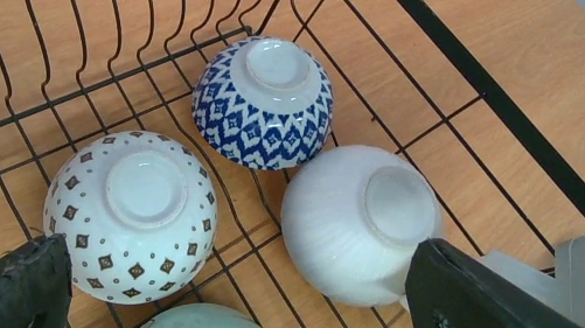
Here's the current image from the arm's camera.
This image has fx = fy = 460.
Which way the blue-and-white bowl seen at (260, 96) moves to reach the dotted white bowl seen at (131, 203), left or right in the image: left.
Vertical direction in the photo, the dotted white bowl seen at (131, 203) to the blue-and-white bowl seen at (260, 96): up.
